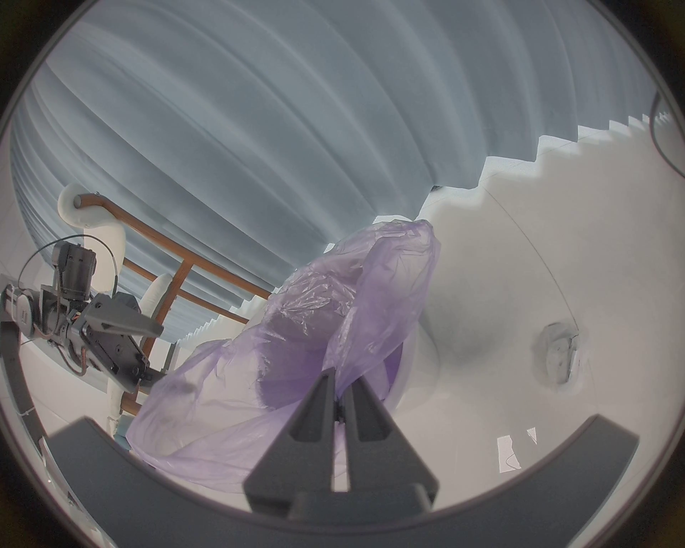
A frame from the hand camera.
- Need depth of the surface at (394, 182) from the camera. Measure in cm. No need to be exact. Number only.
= 38
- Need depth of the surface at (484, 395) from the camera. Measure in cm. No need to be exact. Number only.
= 22
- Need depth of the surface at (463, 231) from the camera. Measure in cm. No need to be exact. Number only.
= 39
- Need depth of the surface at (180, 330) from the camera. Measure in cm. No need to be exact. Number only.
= 150
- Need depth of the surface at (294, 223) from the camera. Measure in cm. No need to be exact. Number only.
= 57
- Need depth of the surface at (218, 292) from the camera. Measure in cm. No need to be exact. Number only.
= 82
